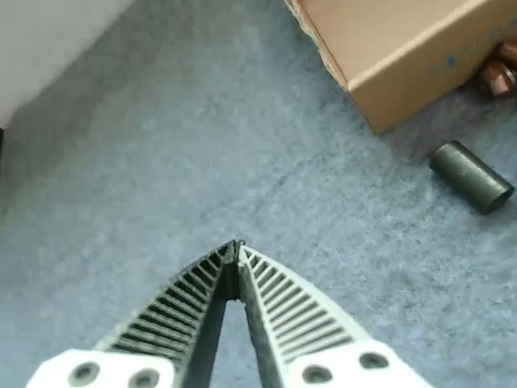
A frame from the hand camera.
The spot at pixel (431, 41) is 2in above the table.
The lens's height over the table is 8in.
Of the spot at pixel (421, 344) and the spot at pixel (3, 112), the spot at pixel (421, 344) is lower.
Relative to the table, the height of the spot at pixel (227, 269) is 4in.
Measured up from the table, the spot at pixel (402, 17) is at 0in.
